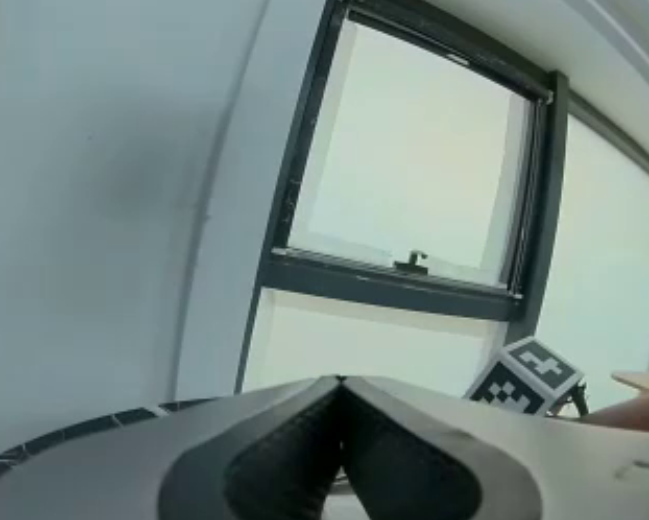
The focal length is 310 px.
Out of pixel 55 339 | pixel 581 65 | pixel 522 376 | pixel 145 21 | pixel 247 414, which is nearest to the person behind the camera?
pixel 247 414

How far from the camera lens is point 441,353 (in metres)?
1.020

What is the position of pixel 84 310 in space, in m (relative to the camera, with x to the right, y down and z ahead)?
(-0.384, 0.087, 0.440)

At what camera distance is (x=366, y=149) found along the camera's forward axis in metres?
0.875

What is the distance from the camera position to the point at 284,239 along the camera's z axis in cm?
78.1

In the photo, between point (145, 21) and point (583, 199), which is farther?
point (583, 199)

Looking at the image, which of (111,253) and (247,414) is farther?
(111,253)

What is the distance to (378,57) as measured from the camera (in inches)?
32.80

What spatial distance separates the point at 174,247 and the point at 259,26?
1.272ft

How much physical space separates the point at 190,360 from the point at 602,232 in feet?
5.438

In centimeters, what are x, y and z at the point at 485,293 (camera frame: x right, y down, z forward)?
(52.8, 11.8, 96.7)

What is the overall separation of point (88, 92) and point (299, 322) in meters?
0.728

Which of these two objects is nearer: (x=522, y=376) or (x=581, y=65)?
(x=522, y=376)

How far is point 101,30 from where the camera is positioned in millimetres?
381

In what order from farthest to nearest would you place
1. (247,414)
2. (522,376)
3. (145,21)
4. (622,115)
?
(622,115)
(145,21)
(522,376)
(247,414)

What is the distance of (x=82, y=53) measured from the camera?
1.249 feet

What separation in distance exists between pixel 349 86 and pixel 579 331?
142.3 centimetres

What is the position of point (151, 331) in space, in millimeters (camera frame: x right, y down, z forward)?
(-275, 117, 468)

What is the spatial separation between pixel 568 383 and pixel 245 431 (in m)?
0.273

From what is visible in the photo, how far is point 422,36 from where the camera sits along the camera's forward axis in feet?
2.603

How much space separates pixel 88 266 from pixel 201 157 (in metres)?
0.249

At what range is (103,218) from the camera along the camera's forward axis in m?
0.430

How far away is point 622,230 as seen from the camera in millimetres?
1202
